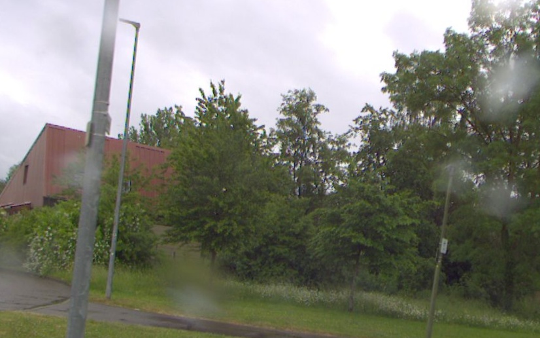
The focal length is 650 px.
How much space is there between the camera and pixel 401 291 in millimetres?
32664

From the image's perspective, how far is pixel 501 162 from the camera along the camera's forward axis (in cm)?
2644

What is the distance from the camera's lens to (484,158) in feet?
106

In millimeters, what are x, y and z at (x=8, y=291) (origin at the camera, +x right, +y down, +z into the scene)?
(-7760, 3511, 19287)

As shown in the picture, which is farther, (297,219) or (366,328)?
(297,219)

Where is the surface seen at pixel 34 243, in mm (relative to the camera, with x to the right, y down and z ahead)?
(-10395, 3206, 29035)

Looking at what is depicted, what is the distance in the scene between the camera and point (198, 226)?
23.8 m

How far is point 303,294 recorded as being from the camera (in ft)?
81.3

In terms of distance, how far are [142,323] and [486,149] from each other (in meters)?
17.7

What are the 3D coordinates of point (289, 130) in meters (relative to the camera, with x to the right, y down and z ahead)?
(1.61, -2.91, 53.01)

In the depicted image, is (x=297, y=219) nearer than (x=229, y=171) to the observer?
No

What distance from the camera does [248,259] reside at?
30277 mm

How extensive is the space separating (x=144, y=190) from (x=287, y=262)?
9.74 m

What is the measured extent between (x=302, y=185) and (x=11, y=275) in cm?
2527

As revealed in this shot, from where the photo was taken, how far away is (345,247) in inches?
946

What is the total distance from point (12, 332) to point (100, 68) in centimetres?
559

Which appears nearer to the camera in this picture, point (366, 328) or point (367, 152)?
point (366, 328)

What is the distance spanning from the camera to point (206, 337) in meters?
12.8

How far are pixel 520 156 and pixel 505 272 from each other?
670cm

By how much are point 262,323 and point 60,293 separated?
759 cm

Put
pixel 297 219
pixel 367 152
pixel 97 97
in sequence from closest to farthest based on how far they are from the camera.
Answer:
pixel 97 97, pixel 297 219, pixel 367 152

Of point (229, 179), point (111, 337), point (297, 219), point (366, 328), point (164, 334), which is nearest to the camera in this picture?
point (111, 337)

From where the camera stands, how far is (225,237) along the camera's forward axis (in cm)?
2335
